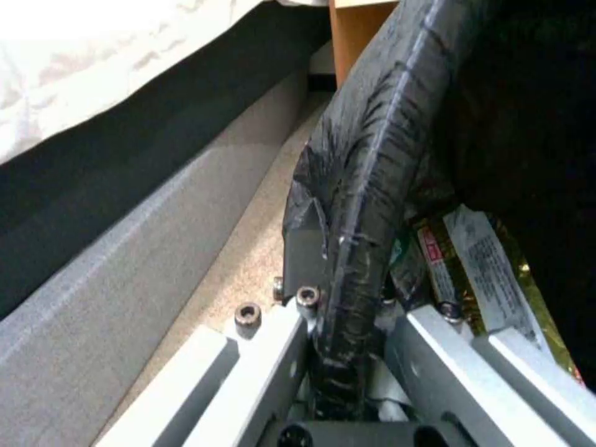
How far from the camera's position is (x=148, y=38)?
0.399 meters

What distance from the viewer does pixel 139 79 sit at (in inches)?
16.04

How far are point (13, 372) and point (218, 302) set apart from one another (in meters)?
0.291

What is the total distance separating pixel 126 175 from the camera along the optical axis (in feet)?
1.484

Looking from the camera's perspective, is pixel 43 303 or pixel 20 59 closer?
pixel 20 59

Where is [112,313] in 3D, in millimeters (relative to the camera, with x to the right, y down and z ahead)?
(-276, 101, 445)

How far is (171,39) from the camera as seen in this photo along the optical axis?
0.426 metres

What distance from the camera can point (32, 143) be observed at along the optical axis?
332 mm

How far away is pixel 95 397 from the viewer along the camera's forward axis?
437 millimetres

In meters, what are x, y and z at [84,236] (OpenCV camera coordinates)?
(-0.303, 0.013, 0.423)

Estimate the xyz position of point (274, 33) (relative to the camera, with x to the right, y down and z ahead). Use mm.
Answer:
(-50, -302, 635)

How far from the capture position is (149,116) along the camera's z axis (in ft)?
1.499

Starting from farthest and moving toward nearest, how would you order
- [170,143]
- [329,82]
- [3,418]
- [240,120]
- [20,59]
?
[329,82]
[240,120]
[170,143]
[3,418]
[20,59]

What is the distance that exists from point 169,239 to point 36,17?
28.9 cm

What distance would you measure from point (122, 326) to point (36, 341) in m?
0.110

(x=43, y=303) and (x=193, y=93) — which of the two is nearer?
(x=43, y=303)

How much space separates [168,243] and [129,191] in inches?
3.72

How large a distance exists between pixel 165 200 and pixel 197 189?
0.253ft

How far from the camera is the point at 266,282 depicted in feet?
1.926

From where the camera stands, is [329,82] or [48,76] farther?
[329,82]

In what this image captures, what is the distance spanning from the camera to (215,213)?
63.2 centimetres

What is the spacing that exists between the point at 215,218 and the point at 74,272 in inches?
10.62

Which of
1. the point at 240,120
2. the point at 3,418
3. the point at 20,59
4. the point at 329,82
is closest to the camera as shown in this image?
the point at 20,59
